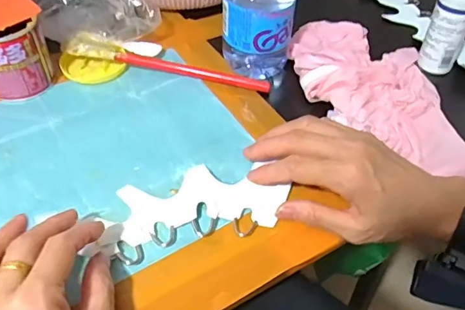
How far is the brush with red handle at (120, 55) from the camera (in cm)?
48.2
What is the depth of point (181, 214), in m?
0.36
